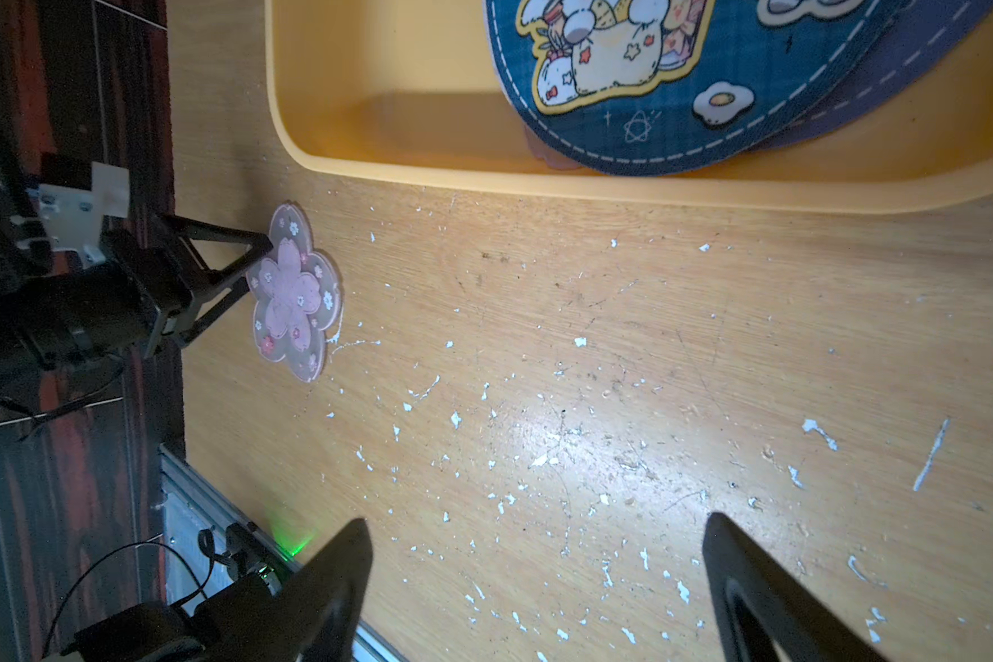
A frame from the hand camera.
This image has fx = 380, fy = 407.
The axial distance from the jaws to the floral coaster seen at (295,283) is 26.8 cm.
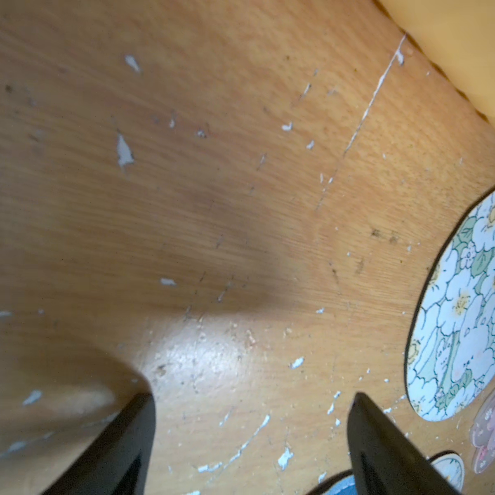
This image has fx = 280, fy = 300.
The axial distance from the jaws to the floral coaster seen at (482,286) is 10.7 cm.
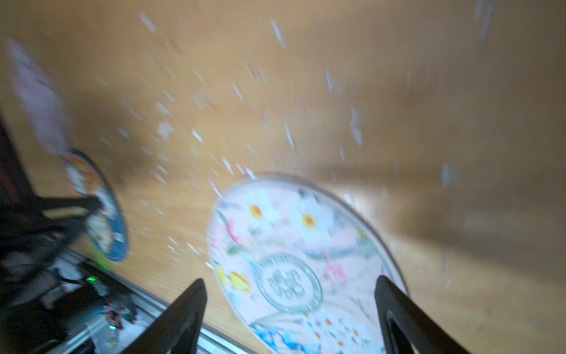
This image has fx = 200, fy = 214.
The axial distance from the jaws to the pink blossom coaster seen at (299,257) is 4.6 cm.
